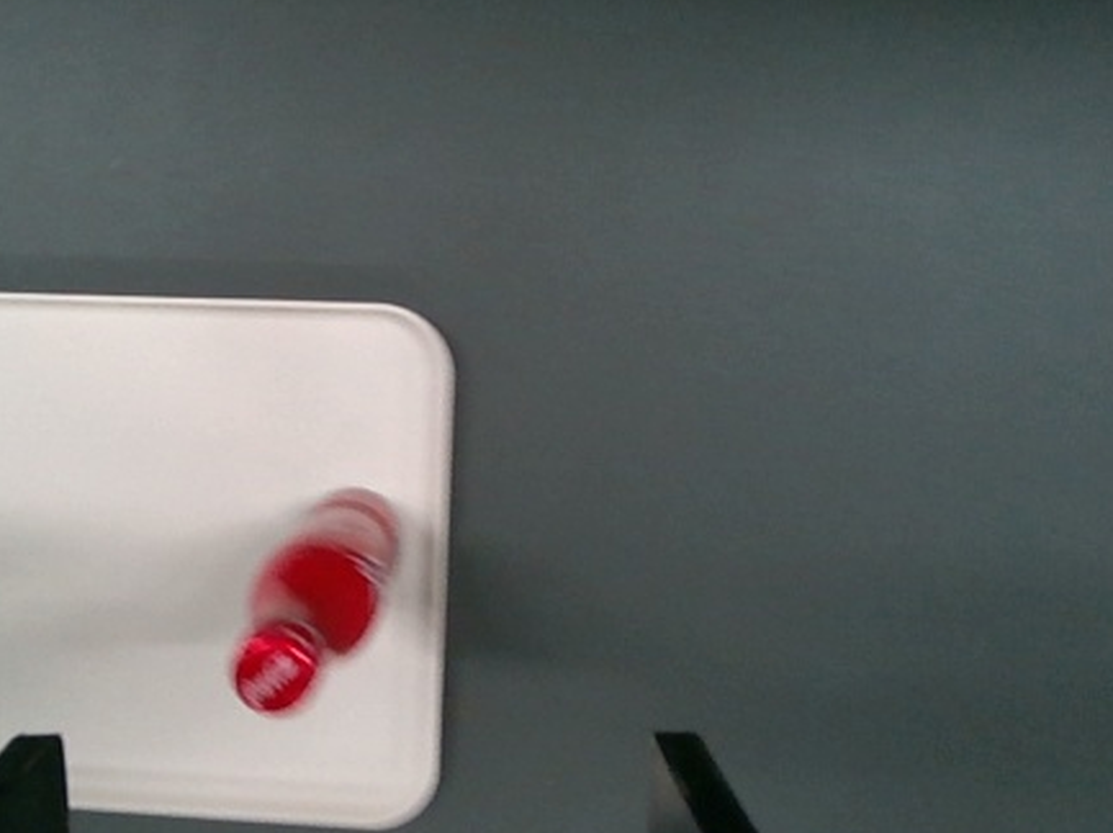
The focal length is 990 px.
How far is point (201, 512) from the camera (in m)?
0.499
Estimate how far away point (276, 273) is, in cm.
48.6
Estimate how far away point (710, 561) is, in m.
0.492
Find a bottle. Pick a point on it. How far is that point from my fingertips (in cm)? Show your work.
Where the fingertips would meet: pixel (348, 752), depth ≈ 15.5 cm
Bottle: pixel (314, 597), depth ≈ 36.0 cm
Forward = object depth − fingertip depth = 36.0 − 15.5 = 20.5 cm
Right of the fingertips ≈ -2.5 cm
Down from the fingertips ≈ 1.4 cm
Total distance = √(forward² + right² + down²) = √(20.5² + (-2.5)² + 1.4²) = 20.7 cm
